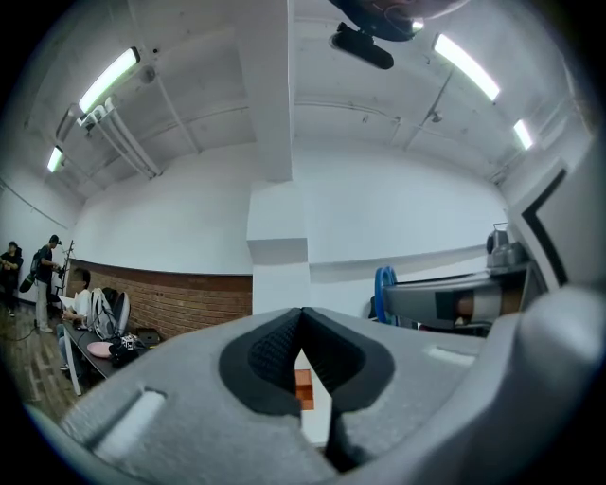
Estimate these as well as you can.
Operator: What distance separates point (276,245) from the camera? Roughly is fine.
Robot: About 96 centimeters
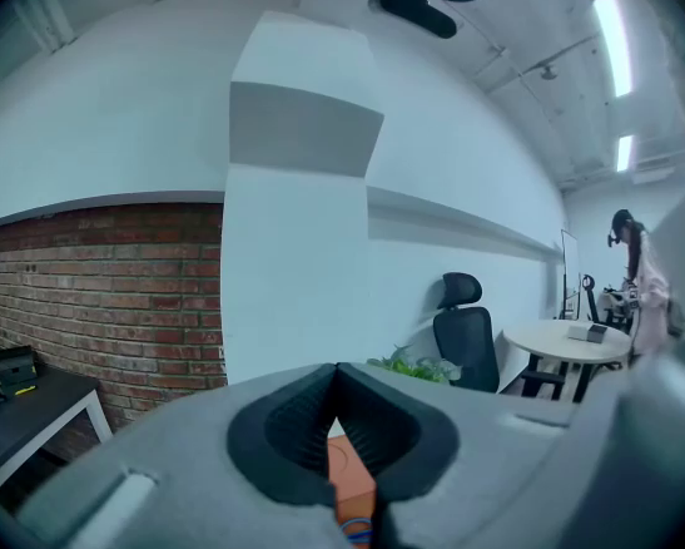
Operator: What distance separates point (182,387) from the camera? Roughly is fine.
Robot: About 52 centimeters
